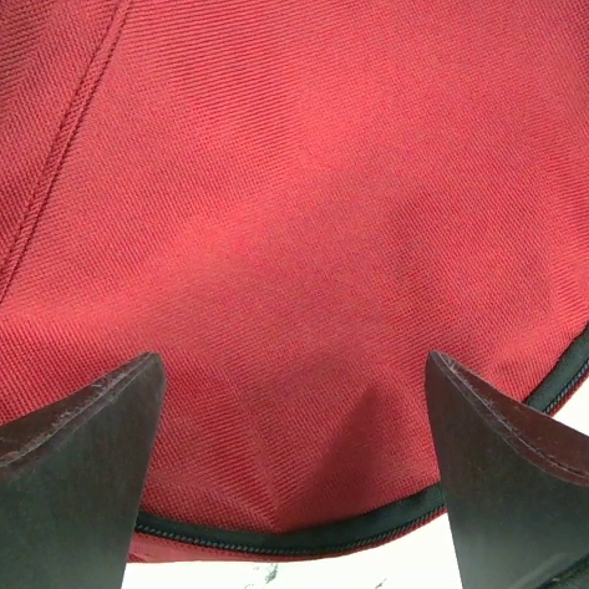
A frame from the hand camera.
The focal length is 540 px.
Advance the TCP 0.03 metres along its approach direction: would it remain short of the bag near <289, 189>? Answer yes or no. -> yes
